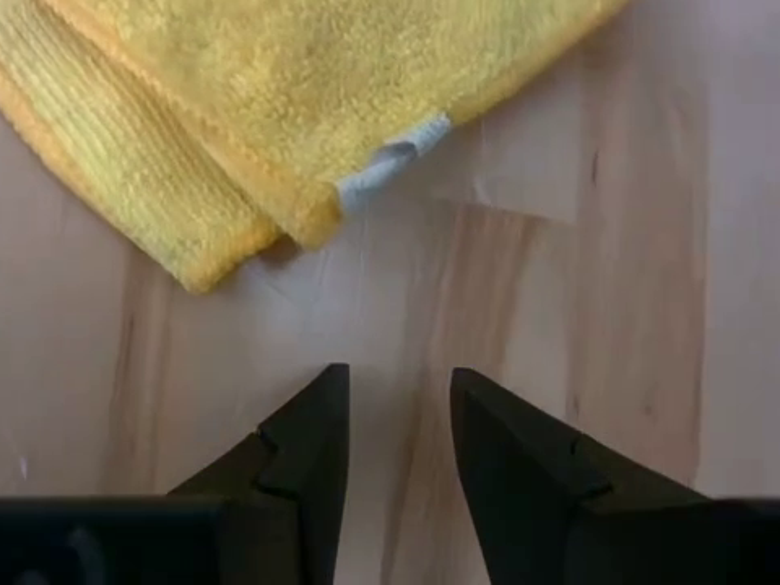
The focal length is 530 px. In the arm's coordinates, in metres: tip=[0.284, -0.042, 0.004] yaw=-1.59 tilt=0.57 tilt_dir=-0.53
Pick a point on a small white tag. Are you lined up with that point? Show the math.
Small white tag: at (389, 163)
Spot straight below the gripper: (392, 388)
Offset right in the picture ≈ -0.007 m
Offset up in the picture ≈ 0.044 m
Picture right, in the arm's axes = (cos(yaw), sin(yaw)) = (cos(-1.59), sin(-1.59)) = (-0.019, -1.000)
Picture up, in the arm's axes = (-sin(yaw), cos(yaw)) = (1.000, -0.019)
Move = offset right × picture right + offset up × picture up = -0.007 × (-0.019, -1.000) + 0.044 × (1.000, -0.019) = (0.044, 0.006) m
New position = tip + move = (0.284, -0.042) + (0.044, 0.006) = (0.328, -0.036) m
Distance to move = √(0.044² + 0.006²) = 0.044 m
Lined up (within 0.02 m)? 0.044 ≥ 0.02, so no
